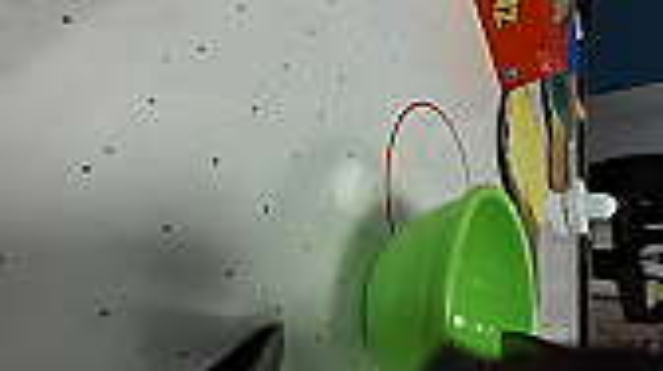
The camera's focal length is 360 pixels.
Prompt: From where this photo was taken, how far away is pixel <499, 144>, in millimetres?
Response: 355 mm.

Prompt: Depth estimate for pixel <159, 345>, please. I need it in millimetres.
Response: About 98 mm from the camera.

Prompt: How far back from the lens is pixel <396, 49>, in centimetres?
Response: About 21.5 cm.

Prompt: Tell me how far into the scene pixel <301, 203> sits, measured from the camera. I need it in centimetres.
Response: It's 14.4 cm away.

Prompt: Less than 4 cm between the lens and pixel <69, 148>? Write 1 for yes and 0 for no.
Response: 0

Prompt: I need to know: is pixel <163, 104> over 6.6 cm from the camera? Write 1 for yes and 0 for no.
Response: 1

